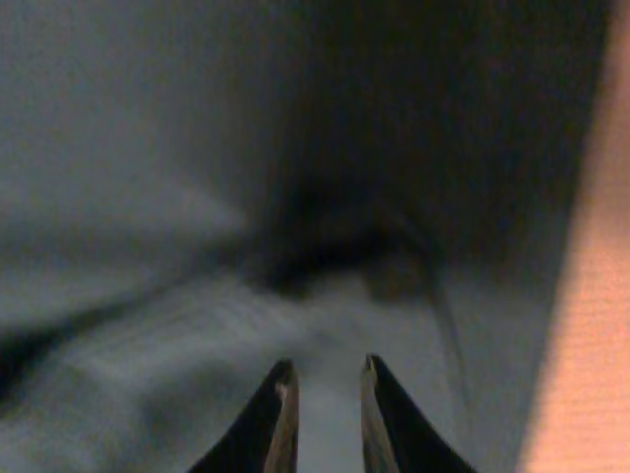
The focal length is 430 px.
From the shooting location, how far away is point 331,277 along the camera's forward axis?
12.3cm

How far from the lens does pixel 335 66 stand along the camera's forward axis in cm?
10.6

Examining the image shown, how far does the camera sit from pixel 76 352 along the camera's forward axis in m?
0.141

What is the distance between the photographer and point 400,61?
0.342 feet

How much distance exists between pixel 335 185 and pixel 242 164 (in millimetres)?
26

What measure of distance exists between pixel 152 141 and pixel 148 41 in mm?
25

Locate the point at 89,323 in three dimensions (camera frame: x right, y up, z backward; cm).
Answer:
(-7.1, -2.8, -13.6)

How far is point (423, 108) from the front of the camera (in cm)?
10.7

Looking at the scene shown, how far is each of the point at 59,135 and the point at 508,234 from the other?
12.6 centimetres

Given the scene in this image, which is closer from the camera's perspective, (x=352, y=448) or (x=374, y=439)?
(x=374, y=439)

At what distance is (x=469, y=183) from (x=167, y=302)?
0.094 meters

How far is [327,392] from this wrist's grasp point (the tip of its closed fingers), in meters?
0.042

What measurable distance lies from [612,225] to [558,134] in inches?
1.17

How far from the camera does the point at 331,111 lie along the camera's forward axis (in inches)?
4.29

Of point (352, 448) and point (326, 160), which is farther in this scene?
point (352, 448)

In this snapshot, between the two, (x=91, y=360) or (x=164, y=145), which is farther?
(x=91, y=360)

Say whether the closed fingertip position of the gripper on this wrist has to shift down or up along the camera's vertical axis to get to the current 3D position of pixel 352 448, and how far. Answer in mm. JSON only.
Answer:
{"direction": "down", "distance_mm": 35}

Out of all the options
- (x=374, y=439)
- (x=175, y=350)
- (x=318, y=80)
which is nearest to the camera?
(x=374, y=439)

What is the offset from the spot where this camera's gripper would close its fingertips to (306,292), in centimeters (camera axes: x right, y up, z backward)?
(-0.5, 1.8, -3.0)

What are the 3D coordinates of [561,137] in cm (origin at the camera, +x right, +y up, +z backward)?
(6.3, 2.5, -10.7)

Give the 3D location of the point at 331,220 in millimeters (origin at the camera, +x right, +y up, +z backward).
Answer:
(5, 5, -118)

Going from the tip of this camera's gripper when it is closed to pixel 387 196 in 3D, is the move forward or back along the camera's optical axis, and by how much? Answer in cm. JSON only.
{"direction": "forward", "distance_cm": 1.9}

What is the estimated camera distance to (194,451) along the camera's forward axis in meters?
0.148

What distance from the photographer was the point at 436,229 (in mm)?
116

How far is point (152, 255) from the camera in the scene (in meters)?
0.126

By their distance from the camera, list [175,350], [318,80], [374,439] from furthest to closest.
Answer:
[175,350]
[318,80]
[374,439]

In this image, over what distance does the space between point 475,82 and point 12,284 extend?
14.7 cm
